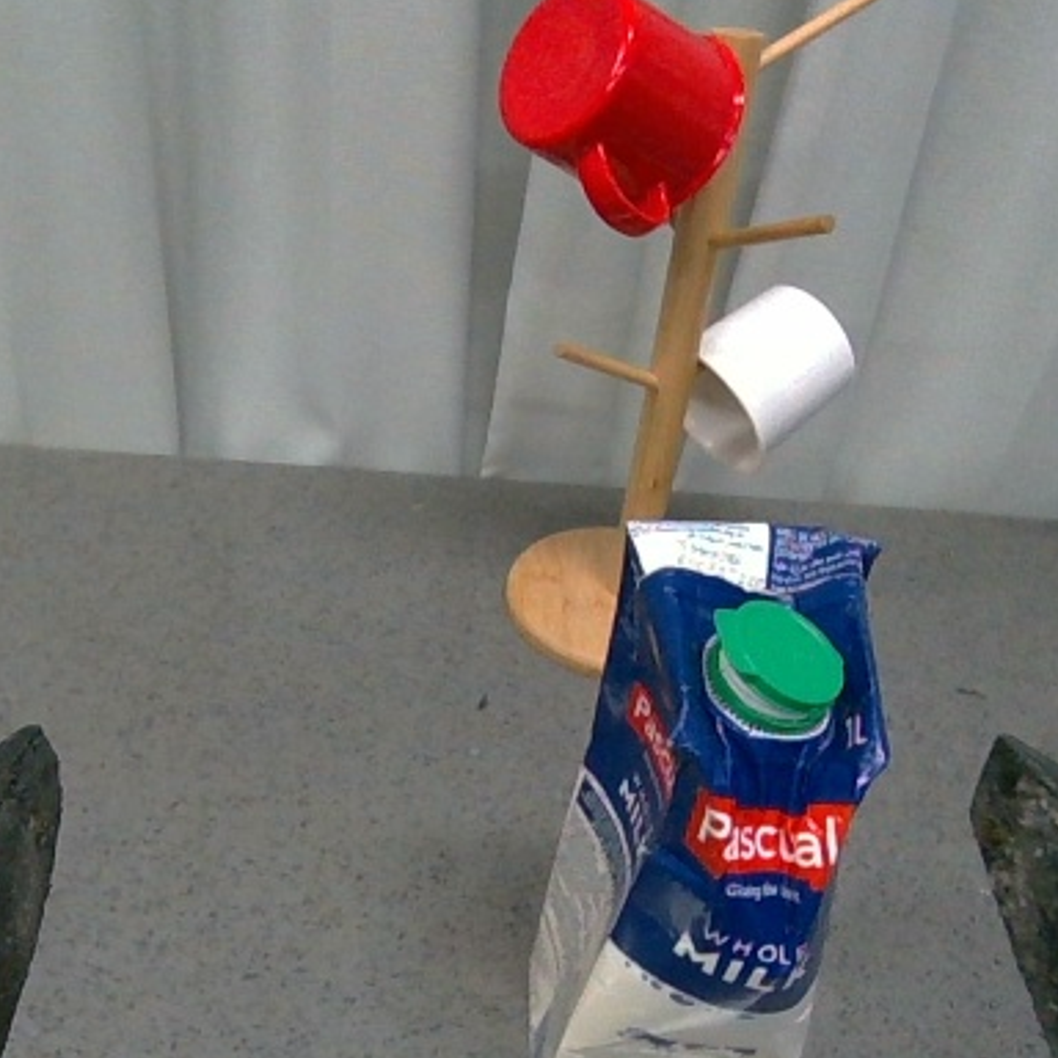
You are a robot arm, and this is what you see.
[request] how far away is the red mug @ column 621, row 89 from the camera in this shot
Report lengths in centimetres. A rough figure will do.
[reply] 39
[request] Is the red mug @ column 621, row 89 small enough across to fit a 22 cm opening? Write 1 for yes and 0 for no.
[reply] 1
